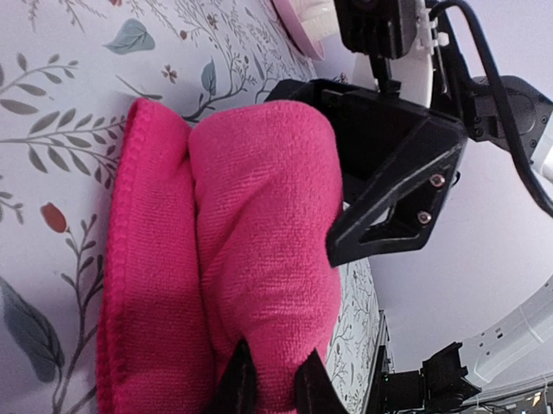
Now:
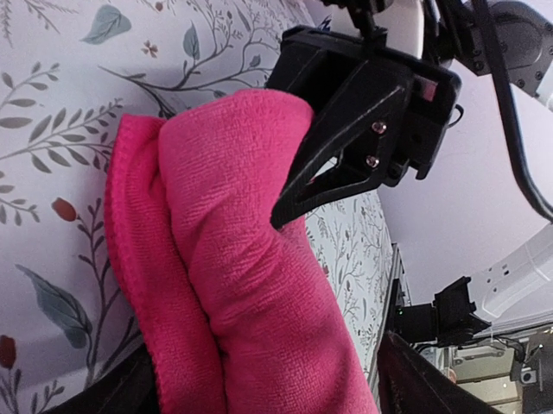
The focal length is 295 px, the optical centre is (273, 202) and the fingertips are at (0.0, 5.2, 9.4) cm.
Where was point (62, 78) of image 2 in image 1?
[78, 78]
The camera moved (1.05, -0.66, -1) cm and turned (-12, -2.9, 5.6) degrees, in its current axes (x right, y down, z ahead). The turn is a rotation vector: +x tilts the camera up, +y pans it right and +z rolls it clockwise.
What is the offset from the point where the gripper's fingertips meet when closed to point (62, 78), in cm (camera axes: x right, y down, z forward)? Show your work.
Same point in image 1: (78, 78)
Lens distortion: too large to triangulate
Depth ≈ 8.4 cm
Right of the camera ≈ -8.0 cm
Down from the camera ≈ -4.7 cm
Offset = (right, down, depth) - fingertips = (-8.0, -4.7, 8.4) - (0.0, 5.2, 9.4) = (-8.0, -9.9, -1.0) cm
If I closed now, would that point be between the fingertips? no
